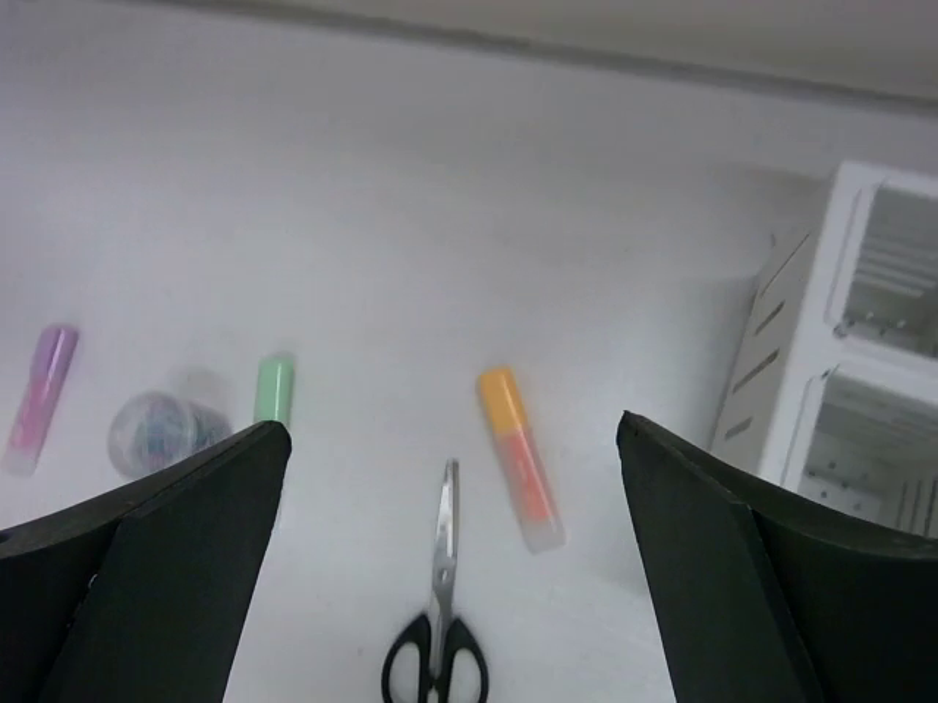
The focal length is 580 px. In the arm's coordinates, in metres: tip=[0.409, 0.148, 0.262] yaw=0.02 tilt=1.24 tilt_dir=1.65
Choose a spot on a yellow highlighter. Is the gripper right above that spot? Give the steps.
Yellow highlighter: pixel (543, 527)
Spot straight below the gripper: (527, 512)
Error right in the picture ≈ 0.010 m
Error up in the picture ≈ -0.010 m
Picture right, in the arm's axes = (cos(yaw), sin(yaw)) = (cos(0.02), sin(0.02)) = (1.000, 0.020)
Picture up, in the arm's axes = (-sin(yaw), cos(yaw)) = (-0.020, 1.000)
Move = error right × picture right + error up × picture up = 0.010 × (1.000, 0.020) + (-0.010) × (-0.020, 1.000) = (0.010, -0.010) m
Target = tip + move = (0.409, 0.148) + (0.010, -0.010) = (0.419, 0.138) m
Length of the move = √(0.010² + (-0.010)²) = 0.014 m
Lined up (within 0.02 m)? 0.014 < 0.02, so yes
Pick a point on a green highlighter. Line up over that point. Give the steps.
Green highlighter: pixel (274, 372)
Spot straight below the gripper: (527, 512)
Error right in the picture ≈ -0.173 m
Error up in the picture ≈ 0.099 m
Picture right, in the arm's axes = (cos(yaw), sin(yaw)) = (cos(0.02), sin(0.02)) = (1.000, 0.020)
Picture up, in the arm's axes = (-sin(yaw), cos(yaw)) = (-0.020, 1.000)
Move = error right × picture right + error up × picture up = -0.173 × (1.000, 0.020) + 0.099 × (-0.020, 1.000) = (-0.175, 0.096) m
Target = tip + move = (0.409, 0.148) + (-0.175, 0.096) = (0.234, 0.244) m
Length of the move = √((-0.175)² + 0.096²) = 0.200 m
Lined up already (within 0.02 m)? 0.200 ≥ 0.02, so no
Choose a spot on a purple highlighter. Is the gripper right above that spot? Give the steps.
Purple highlighter: pixel (56, 343)
Spot straight below the gripper: (527, 512)
Error right in the picture ≈ -0.367 m
Error up in the picture ≈ 0.137 m
Picture right, in the arm's axes = (cos(yaw), sin(yaw)) = (cos(0.02), sin(0.02)) = (1.000, 0.020)
Picture up, in the arm's axes = (-sin(yaw), cos(yaw)) = (-0.020, 1.000)
Move = error right × picture right + error up × picture up = -0.367 × (1.000, 0.020) + 0.137 × (-0.020, 1.000) = (-0.370, 0.130) m
Target = tip + move = (0.409, 0.148) + (-0.370, 0.130) = (0.039, 0.278) m
Length of the move = √((-0.370)² + 0.130²) = 0.392 m
Lined up (within 0.02 m)? 0.392 ≥ 0.02, so no
